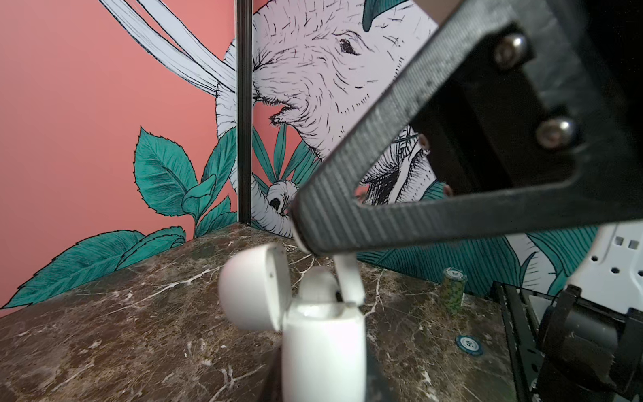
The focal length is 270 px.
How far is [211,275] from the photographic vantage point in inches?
22.36

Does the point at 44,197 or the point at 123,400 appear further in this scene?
the point at 44,197

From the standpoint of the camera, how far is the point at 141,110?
1.962 ft

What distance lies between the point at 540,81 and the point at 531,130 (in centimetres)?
1.1

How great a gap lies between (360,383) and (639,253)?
1.244 feet

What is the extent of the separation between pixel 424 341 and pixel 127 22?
0.789 m

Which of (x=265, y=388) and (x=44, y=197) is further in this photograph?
(x=44, y=197)

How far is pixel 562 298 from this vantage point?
300 millimetres

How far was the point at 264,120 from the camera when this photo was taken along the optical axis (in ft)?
2.725

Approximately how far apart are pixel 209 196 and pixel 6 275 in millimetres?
418

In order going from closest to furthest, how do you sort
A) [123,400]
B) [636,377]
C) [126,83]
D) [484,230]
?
[484,230] → [636,377] → [123,400] → [126,83]

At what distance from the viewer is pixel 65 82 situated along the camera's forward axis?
1.574ft

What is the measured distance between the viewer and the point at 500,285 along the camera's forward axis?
0.609 metres

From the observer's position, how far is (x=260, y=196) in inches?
35.32

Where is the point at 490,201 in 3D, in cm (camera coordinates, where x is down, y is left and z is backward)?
(0.0, -3.9, -6.4)

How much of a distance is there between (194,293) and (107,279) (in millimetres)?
182

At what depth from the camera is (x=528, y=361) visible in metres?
0.401

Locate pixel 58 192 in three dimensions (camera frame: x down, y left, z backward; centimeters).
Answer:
(-1.3, 47.9, -49.5)

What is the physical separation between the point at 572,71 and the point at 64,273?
730mm

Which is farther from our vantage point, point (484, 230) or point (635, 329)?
point (635, 329)

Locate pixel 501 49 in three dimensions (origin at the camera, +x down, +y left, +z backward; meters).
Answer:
(-0.034, -0.043, -0.065)

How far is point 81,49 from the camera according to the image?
19.38 inches

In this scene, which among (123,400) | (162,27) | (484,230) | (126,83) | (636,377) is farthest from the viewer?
(162,27)
